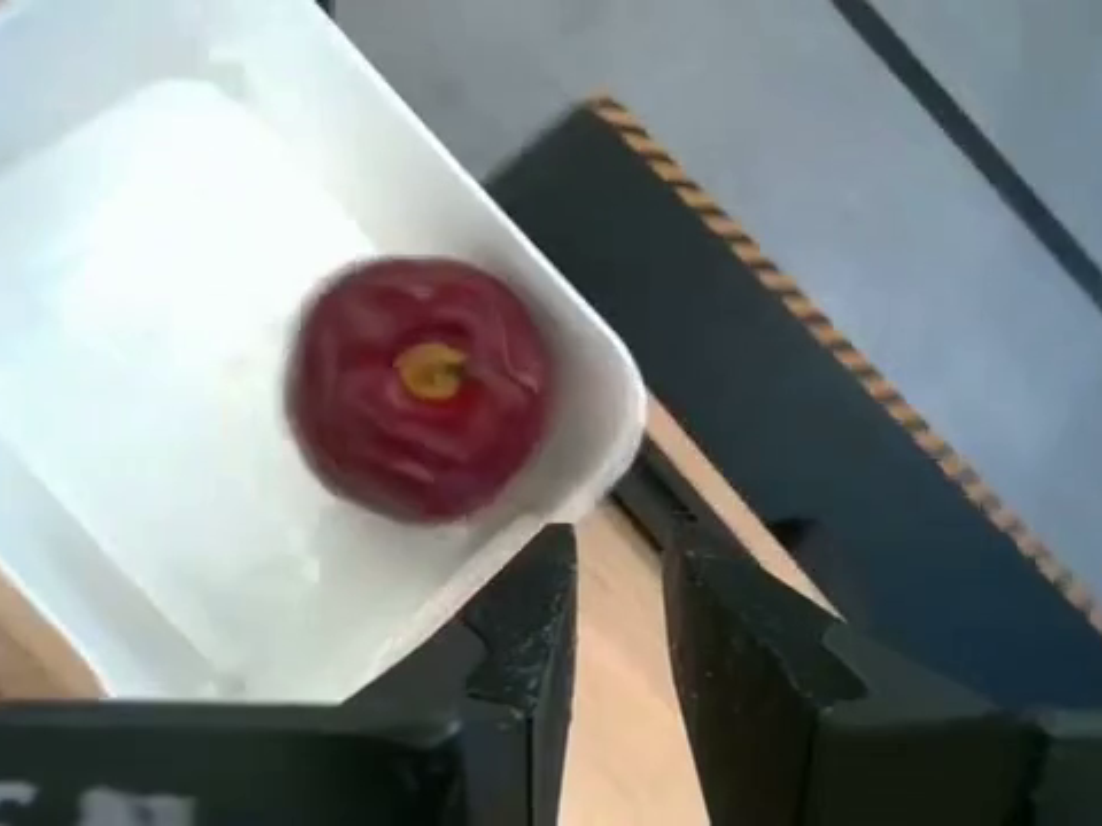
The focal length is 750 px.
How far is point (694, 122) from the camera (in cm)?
124.4
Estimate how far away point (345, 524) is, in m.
0.238
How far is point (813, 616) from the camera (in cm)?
7.5
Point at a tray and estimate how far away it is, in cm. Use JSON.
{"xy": [79, 299], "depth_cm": 22.9}
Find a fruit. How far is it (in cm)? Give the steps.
Position in the image: (418, 388)
Edge pixels: (288, 377), (549, 401)
Apparent span = √((549 - 288)² + (401 - 377)²) = 262 px
Real span ≈ 6.1 cm
Distance from the camera = focal length × real span / apparent span = 750 × 6.1 / 262 = 17.5 cm
